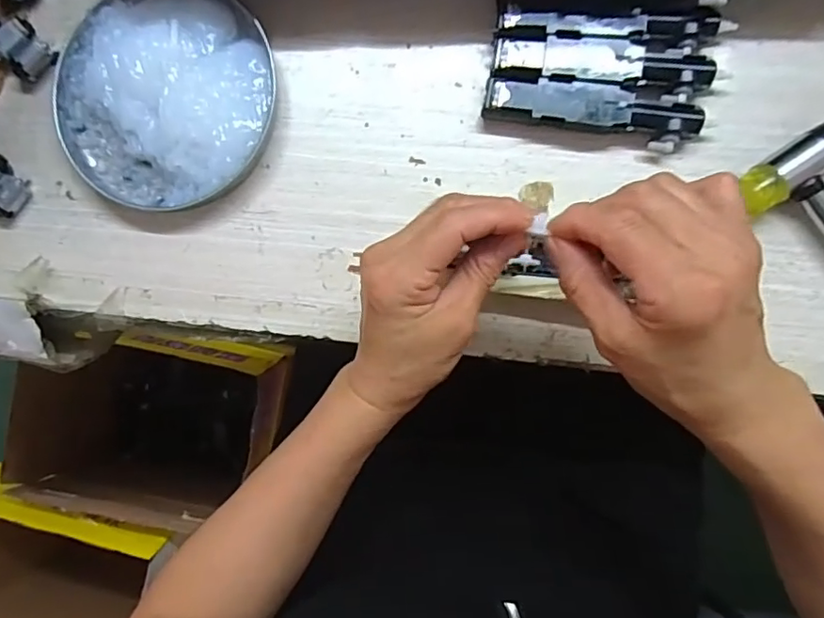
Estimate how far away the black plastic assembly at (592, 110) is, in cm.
32.9
